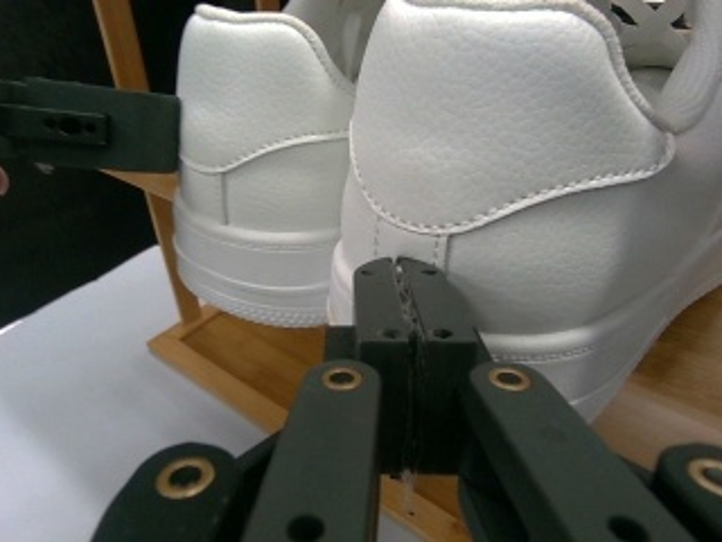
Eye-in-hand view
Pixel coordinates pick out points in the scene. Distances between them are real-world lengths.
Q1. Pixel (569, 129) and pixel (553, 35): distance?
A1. About 0.8 in

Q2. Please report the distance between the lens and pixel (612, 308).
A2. About 4.9 in

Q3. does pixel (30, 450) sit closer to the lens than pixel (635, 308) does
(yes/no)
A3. No

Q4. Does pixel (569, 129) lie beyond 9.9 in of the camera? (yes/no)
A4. No

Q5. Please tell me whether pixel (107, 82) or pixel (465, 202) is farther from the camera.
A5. Pixel (107, 82)

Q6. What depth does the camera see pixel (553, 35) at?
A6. About 3.9 in

